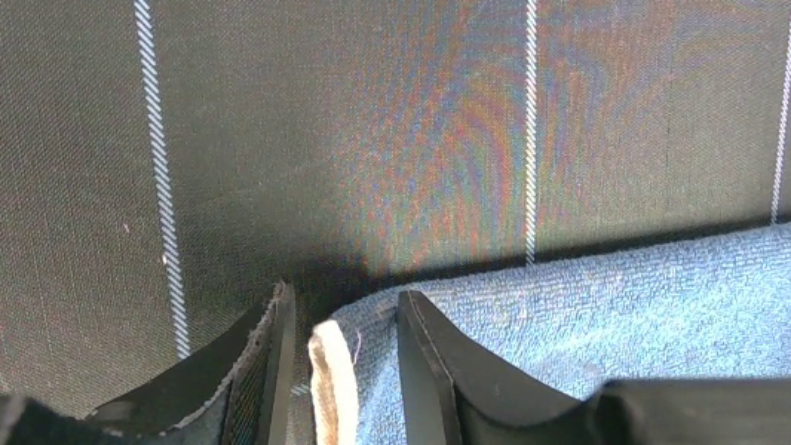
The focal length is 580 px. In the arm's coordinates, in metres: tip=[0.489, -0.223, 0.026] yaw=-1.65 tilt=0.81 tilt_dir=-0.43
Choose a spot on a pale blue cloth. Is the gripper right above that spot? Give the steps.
Pale blue cloth: pixel (736, 304)
Going straight down, the gripper lands at: (344, 305)
Gap right in the picture ≈ 0.146 m
Gap up in the picture ≈ -0.012 m
Picture right, in the arm's axes = (cos(yaw), sin(yaw)) = (cos(-1.65), sin(-1.65)) = (-0.079, -0.997)
Picture up, in the arm's axes = (-sin(yaw), cos(yaw)) = (0.997, -0.079)
Move = gap right · picture right + gap up · picture up = 0.146 · (-0.079, -0.997) + (-0.012) · (0.997, -0.079) = (-0.023, -0.145) m
New position = tip + move = (0.489, -0.223) + (-0.023, -0.145) = (0.466, -0.368) m
Distance to move = √((-0.023)² + (-0.145)²) = 0.147 m
Lined up (within 0.02 m)? 0.147 ≥ 0.02, so no
